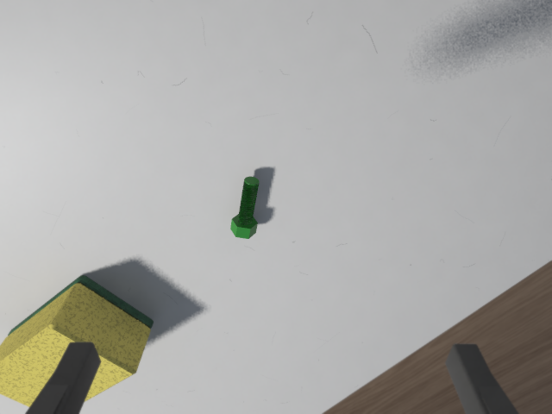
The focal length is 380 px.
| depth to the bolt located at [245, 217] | 20.3 cm |
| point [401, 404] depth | 158.3 cm |
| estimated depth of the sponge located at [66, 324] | 21.6 cm |
